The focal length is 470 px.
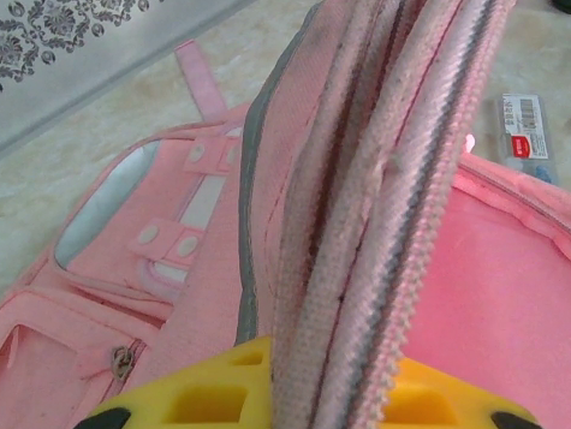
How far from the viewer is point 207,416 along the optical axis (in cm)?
7.5

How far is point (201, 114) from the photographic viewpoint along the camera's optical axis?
47.5cm

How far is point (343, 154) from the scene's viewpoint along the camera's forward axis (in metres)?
0.075

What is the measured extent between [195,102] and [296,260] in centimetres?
44.1

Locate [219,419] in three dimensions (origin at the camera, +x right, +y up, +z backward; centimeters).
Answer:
(-1.0, -3.2, -7.5)

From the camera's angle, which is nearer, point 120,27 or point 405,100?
point 405,100

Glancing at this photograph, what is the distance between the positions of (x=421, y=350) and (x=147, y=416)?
191 millimetres

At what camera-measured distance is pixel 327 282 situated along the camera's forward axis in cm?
6.1

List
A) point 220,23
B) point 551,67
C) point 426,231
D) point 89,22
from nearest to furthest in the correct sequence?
point 426,231
point 551,67
point 89,22
point 220,23

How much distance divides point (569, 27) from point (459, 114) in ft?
1.730

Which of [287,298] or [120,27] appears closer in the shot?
[287,298]

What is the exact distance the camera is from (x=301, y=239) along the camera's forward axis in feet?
0.241

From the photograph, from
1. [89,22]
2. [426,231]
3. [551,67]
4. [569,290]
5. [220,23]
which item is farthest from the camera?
[220,23]

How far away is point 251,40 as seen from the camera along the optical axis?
0.535 metres

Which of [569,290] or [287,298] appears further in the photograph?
[569,290]

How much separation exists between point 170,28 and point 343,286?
0.575 m

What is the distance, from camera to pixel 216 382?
7.4cm

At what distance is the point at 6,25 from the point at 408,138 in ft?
1.677

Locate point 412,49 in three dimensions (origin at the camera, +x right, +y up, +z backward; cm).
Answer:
(1.9, 2.4, -6.7)

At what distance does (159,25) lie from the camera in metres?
0.555

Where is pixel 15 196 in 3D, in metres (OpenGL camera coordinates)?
(-0.251, 0.017, -0.448)

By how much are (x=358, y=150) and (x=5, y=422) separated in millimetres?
351

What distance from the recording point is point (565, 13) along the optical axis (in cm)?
48.5
